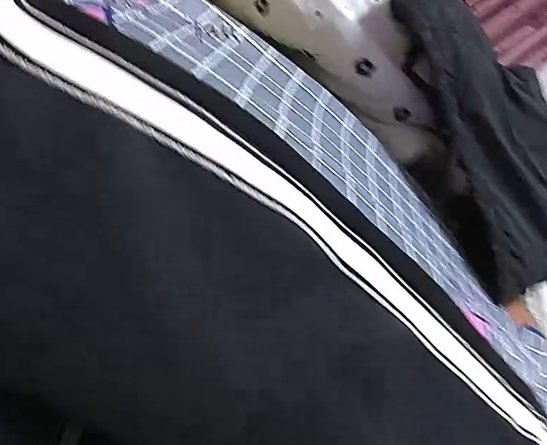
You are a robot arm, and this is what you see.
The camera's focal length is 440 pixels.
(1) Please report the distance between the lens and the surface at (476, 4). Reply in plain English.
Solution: About 214 cm from the camera.
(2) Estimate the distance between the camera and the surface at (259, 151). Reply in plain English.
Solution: Estimated at 26 cm.
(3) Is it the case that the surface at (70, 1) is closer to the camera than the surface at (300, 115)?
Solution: yes
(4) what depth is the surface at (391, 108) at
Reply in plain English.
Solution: 62 cm or so.
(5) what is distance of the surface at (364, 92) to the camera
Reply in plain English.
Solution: Looks like 61 cm.
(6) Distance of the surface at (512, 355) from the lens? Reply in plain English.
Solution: About 50 cm.
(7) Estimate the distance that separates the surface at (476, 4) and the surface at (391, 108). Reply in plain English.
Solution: Best guess: 214 cm.
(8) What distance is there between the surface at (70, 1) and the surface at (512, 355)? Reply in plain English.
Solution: It comes to 61 cm.
